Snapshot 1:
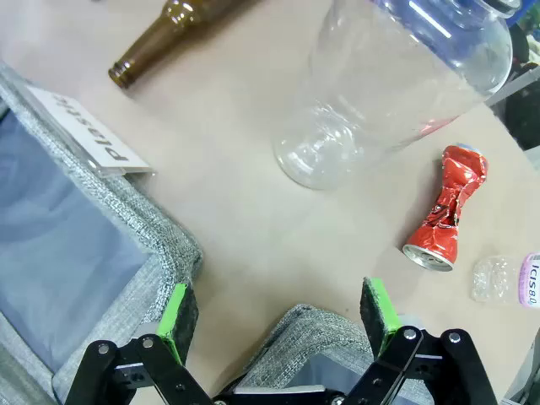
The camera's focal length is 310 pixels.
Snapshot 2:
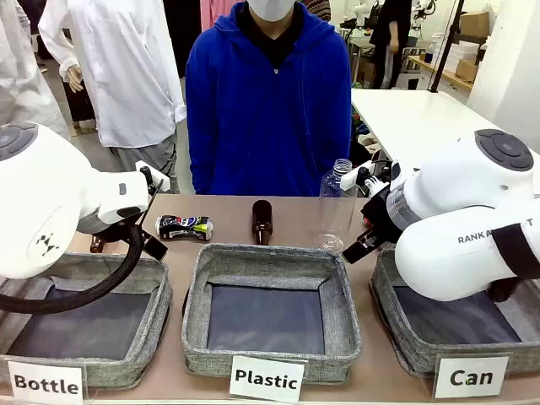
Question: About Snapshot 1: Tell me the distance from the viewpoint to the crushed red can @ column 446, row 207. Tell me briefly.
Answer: Depth: 24.0 centimeters.

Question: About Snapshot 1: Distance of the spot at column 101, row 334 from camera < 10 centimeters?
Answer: No.

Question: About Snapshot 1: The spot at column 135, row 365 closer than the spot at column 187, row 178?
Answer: Yes.

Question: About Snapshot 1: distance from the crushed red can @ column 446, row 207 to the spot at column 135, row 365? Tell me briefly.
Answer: Approximately 26.0 centimeters.

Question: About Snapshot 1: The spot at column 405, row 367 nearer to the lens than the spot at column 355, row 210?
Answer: Yes.

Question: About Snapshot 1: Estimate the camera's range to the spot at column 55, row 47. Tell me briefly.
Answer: The depth is 24.7 centimeters.

